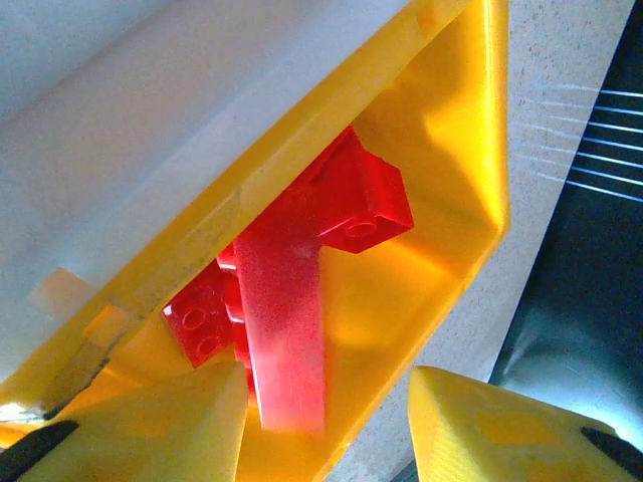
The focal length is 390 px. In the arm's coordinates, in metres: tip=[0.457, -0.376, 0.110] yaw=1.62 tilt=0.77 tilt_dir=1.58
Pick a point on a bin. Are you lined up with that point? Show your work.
Bin: at (462, 151)
Where the gripper would land if lowered straight down: (191, 271)
Gap right in the picture ≈ 0.093 m
Gap up in the picture ≈ 0.032 m
Picture right, in the arm's axes = (cos(yaw), sin(yaw)) = (cos(1.62), sin(1.62)) = (-0.049, 0.999)
Picture up, in the arm's axes = (-sin(yaw), cos(yaw)) = (-0.999, -0.049)
Move = gap right × picture right + gap up × picture up = 0.093 × (-0.049, 0.999) + 0.032 × (-0.999, -0.049) = (-0.037, 0.091) m
Goal = tip + move = (0.457, -0.376) + (-0.037, 0.091) = (0.420, -0.285) m
Length of the move = √((-0.037)² + 0.091²) = 0.098 m
Lined up (within 0.02 m)? 0.098 ≥ 0.02, so no
